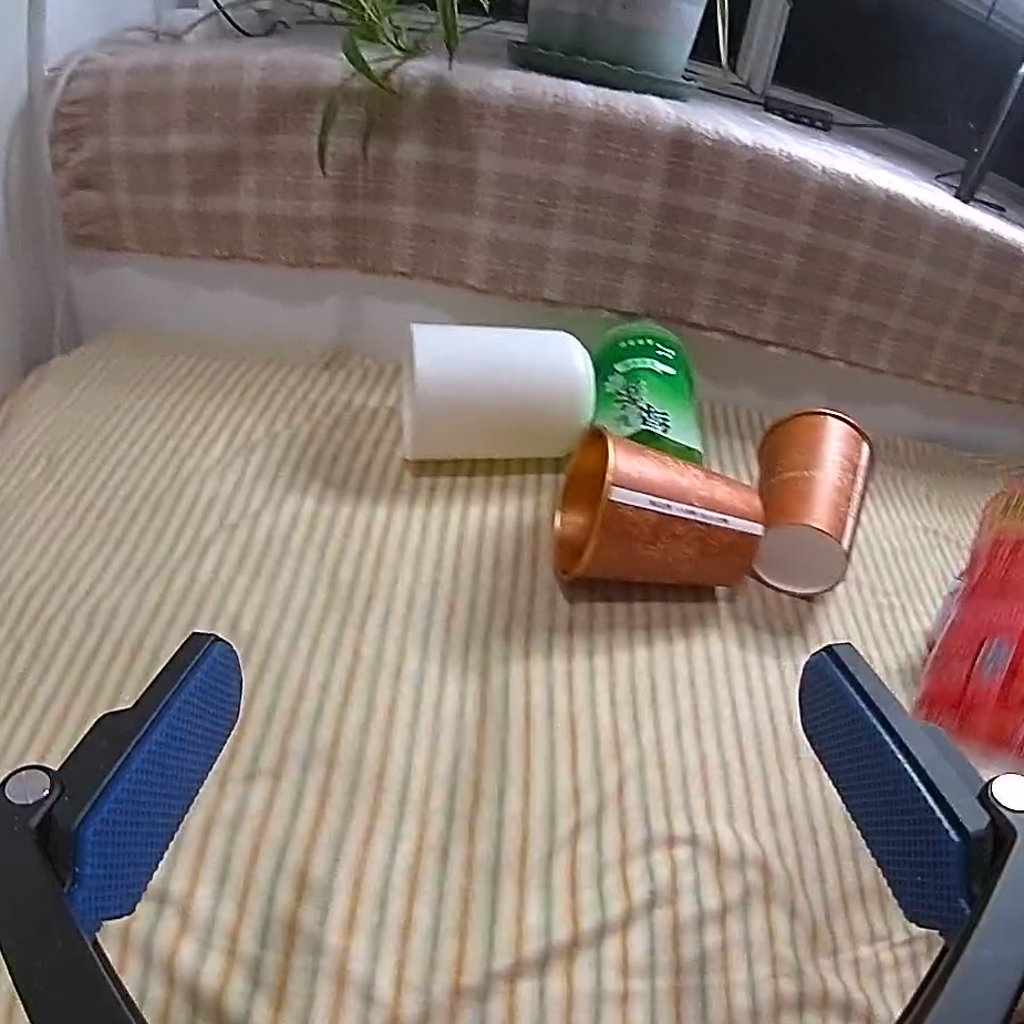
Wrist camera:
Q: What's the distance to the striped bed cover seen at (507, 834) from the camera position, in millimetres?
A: 217 mm
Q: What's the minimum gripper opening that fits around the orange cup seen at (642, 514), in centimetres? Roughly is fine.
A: 6 cm
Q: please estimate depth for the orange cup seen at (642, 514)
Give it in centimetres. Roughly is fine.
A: 29 cm
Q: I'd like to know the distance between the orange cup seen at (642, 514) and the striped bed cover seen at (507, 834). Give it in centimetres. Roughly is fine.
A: 14 cm
